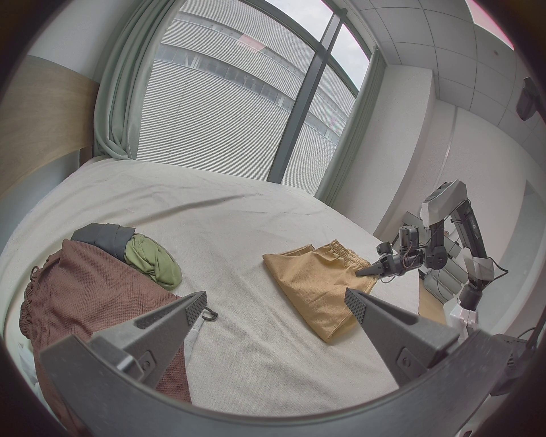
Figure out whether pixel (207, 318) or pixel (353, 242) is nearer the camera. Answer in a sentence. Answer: Pixel (207, 318) is closest.
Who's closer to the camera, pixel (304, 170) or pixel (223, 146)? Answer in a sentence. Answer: It looks like pixel (223, 146) is nearer.
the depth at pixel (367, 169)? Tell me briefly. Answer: Estimated at 1782 mm.
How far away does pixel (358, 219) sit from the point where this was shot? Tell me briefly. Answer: Around 1911 mm.
